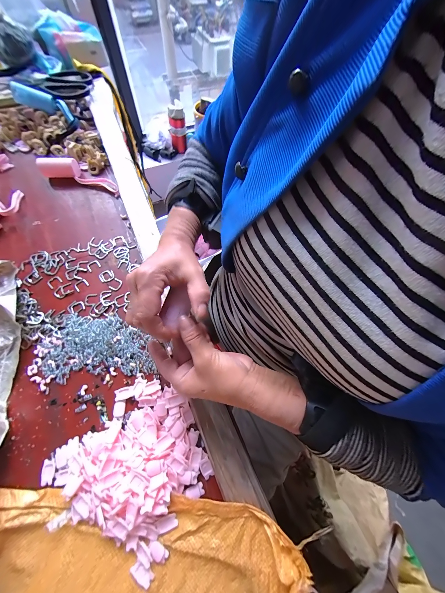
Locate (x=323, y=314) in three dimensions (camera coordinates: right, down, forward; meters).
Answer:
(0.072, 0.013, 0.144)

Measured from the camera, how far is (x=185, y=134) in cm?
105.3

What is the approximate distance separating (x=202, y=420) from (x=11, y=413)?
0.248 metres

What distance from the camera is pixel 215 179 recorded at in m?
0.274

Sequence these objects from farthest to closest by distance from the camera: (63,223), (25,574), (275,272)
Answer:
(63,223) → (25,574) → (275,272)

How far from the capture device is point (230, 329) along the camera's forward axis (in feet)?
1.061

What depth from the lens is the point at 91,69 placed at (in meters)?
0.456

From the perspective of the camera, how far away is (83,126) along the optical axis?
1.412ft

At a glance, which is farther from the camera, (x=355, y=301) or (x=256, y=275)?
(x=256, y=275)

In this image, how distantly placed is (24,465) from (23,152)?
565mm

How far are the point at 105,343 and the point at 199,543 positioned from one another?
0.260 meters

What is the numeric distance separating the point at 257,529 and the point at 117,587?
158mm

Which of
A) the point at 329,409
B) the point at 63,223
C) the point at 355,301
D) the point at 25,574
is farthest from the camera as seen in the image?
the point at 63,223

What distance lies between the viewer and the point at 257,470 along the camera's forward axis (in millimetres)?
333

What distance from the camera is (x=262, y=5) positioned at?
134 millimetres

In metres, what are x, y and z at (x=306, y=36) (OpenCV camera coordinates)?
(0.050, -0.156, 0.121)

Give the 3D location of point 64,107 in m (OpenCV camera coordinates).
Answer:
(-0.335, -0.403, 0.431)

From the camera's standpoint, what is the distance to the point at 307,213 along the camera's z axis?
144mm

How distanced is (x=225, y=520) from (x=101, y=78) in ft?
2.726

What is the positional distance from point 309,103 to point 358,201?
0.075 metres

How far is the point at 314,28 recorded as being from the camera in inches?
4.65

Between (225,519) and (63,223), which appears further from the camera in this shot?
(63,223)
